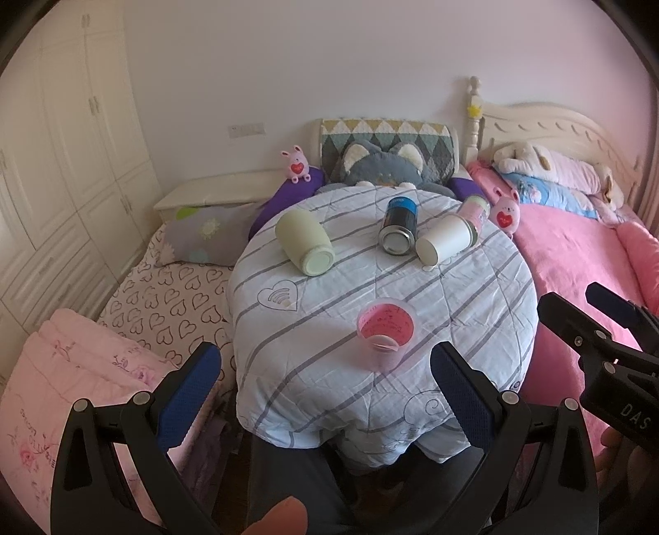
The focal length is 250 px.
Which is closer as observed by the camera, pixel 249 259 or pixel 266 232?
pixel 249 259

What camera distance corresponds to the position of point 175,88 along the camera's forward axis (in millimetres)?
1147

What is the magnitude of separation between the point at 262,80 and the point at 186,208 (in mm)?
862

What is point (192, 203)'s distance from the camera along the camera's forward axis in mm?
1316

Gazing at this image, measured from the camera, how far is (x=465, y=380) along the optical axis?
0.252 feet

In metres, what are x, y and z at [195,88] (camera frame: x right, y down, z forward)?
(-0.822, -1.167, 1.152)

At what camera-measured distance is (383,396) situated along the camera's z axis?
26.0 cm

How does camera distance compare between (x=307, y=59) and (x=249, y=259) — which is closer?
(x=249, y=259)

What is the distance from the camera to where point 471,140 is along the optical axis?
3.478 feet

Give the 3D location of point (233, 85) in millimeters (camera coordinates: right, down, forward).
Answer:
(-540, -1097, 1138)

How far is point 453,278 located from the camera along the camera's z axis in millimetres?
376

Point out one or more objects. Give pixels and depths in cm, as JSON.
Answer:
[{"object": "white paper cup", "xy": [443, 238], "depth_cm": 37.8}, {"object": "pink translucent cup", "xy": [385, 331], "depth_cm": 26.5}, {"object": "cream jar", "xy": [304, 241], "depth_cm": 38.5}, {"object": "blue can", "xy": [398, 224], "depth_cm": 40.2}]

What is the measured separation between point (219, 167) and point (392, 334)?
1.71m

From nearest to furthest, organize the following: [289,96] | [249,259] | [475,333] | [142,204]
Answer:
[475,333] < [249,259] < [289,96] < [142,204]

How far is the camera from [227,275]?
107.0 centimetres

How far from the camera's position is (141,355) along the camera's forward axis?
59.2 centimetres

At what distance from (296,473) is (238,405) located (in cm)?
15.7

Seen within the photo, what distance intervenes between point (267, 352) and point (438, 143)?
119.0 centimetres
